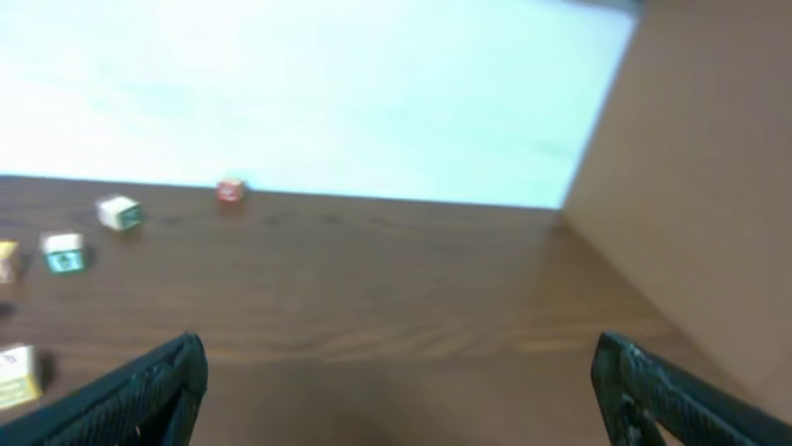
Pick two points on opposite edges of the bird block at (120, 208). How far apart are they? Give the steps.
True span ≈ 4.2 cm
Opposite edges: (120, 196), (120, 229)
Apparent span = 229 - 196 = 33 px
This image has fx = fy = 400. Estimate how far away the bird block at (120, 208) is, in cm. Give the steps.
Distance = focal length * true span / apparent span = 400 * 4.2 / 33 = 50.9 cm
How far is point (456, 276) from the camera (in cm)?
55.2
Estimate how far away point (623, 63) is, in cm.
66.4
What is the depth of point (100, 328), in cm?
37.8
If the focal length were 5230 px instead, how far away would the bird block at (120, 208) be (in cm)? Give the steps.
Distance = focal length * true span / apparent span = 5230 * 4.2 / 33 = 665.6 cm
